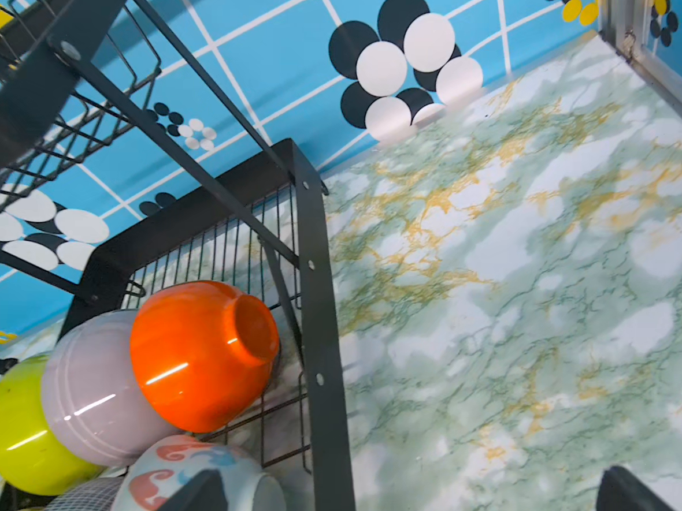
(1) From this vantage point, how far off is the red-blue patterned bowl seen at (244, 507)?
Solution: approx. 8.4 inches
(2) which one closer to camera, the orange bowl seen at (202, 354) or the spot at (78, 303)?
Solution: the orange bowl seen at (202, 354)
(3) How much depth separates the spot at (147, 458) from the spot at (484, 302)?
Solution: approx. 2.1 inches
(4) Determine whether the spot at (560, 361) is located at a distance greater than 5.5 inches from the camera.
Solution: yes
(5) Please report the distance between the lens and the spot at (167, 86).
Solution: approx. 17.1 inches
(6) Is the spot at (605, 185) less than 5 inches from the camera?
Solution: no
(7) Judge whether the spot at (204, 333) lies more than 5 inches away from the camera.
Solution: yes
